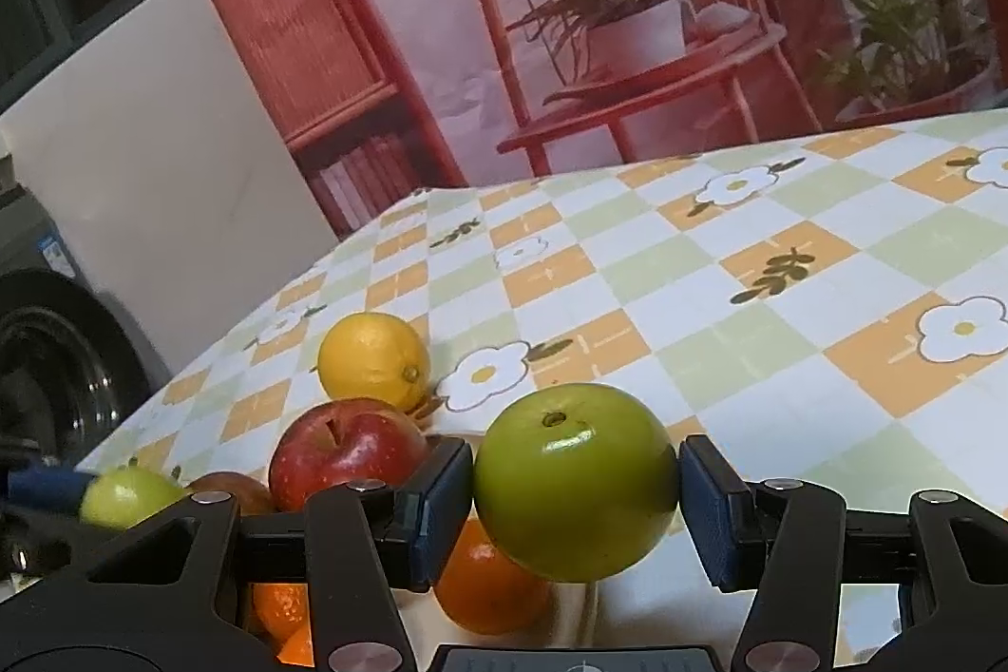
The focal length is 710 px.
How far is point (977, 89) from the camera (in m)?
1.072
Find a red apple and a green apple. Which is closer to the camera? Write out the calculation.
Red apple: pixel (351, 438), depth: about 23.5 cm
Green apple: pixel (573, 464), depth: about 13.3 cm
Comparison: 13.3 < 23.5
Closer: green apple
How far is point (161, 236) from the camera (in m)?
1.277
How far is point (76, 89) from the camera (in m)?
1.136
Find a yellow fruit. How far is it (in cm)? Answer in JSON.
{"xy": [372, 353], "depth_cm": 34.1}
